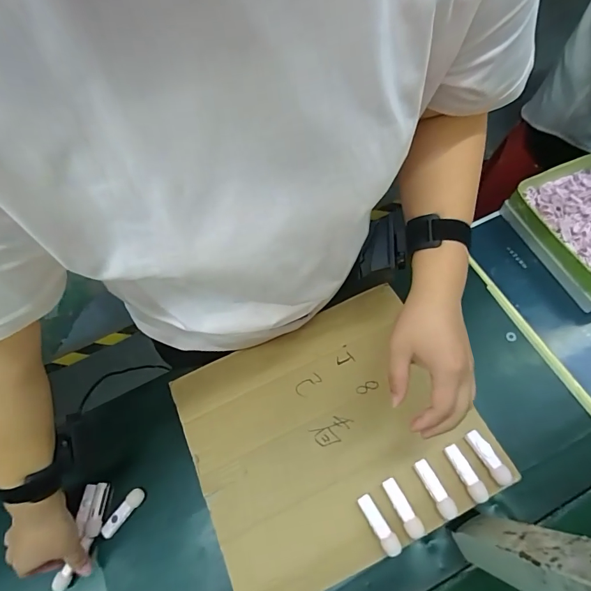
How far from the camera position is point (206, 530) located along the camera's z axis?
0.52 metres

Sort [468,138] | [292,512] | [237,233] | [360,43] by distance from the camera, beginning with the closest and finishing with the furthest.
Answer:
[360,43]
[237,233]
[468,138]
[292,512]

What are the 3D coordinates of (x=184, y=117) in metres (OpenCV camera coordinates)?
(-0.059, -0.094, 0.206)

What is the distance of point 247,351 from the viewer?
1.851 feet

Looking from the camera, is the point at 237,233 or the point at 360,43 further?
the point at 237,233

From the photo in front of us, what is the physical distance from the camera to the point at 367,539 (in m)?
0.43

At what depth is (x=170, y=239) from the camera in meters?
0.25

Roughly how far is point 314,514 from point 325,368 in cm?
17.7

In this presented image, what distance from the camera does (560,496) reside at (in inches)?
20.03

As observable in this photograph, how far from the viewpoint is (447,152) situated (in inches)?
15.25

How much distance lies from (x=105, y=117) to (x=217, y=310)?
0.24 metres

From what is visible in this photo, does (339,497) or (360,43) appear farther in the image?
(339,497)

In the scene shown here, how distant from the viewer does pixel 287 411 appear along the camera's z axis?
0.52 meters

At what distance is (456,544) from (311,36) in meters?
0.56

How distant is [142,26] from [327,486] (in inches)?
18.36

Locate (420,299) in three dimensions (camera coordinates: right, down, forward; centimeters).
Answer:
(12.0, 0.4, 37.3)

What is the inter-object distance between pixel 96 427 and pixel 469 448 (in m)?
0.51

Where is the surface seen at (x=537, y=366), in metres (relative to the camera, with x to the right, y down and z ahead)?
(0.359, 0.105, 0.578)

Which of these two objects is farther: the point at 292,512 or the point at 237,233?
the point at 292,512

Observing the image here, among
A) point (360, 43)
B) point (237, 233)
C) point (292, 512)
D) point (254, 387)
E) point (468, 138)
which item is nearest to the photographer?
point (360, 43)

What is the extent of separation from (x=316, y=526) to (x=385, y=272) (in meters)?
0.30

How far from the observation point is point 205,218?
251 mm

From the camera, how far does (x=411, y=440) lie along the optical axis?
47.9 centimetres
